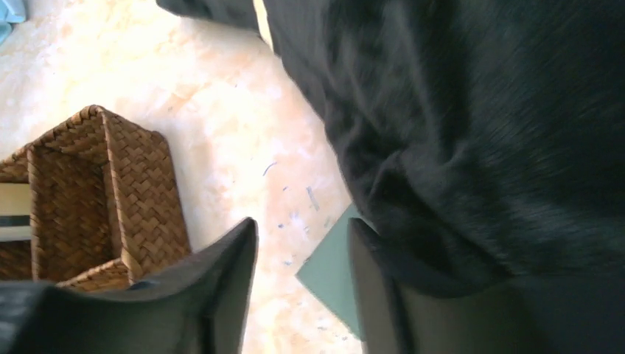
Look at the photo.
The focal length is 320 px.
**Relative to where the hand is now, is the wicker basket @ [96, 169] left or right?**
left

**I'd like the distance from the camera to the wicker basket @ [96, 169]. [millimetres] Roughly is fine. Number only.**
367

